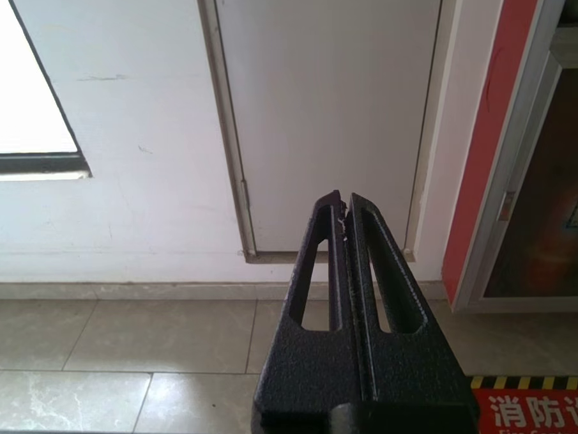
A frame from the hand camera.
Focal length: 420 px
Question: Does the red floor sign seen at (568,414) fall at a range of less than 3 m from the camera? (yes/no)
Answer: yes

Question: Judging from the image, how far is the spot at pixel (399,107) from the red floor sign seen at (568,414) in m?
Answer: 0.98

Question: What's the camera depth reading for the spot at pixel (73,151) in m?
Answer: 1.28

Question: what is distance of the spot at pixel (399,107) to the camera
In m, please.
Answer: 1.07

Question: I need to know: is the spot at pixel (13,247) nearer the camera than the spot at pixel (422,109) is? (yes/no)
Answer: no

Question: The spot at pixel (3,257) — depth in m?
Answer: 1.51

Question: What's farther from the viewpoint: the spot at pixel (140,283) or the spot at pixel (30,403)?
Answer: spot at pixel (140,283)

